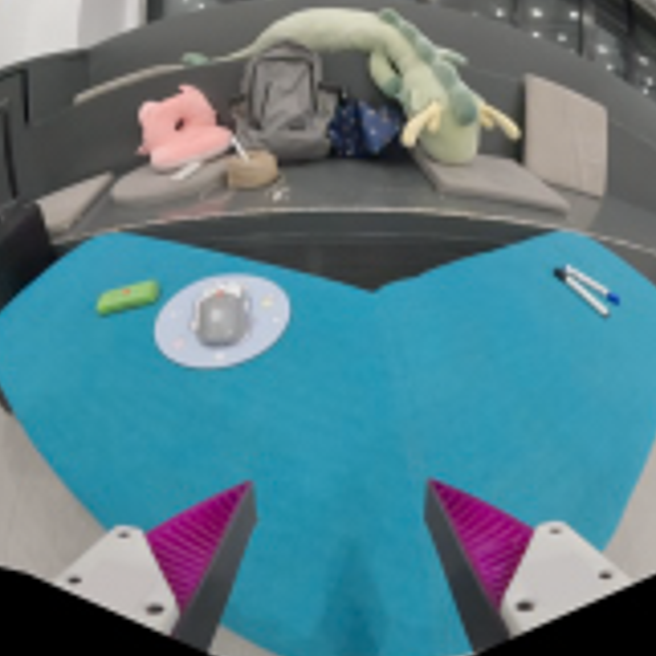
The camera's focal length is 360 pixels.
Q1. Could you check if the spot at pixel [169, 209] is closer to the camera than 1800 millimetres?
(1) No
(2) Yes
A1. 2

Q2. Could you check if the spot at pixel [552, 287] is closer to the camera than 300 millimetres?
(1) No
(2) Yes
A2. 1

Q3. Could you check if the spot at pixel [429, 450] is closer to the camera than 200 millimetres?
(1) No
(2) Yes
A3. 1

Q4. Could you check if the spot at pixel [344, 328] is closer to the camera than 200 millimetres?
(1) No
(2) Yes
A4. 1

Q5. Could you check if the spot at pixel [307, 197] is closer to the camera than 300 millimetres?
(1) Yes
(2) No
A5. 2

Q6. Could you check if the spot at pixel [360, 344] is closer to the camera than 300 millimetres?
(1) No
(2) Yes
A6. 1

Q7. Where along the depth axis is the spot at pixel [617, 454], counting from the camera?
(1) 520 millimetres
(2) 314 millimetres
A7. 2

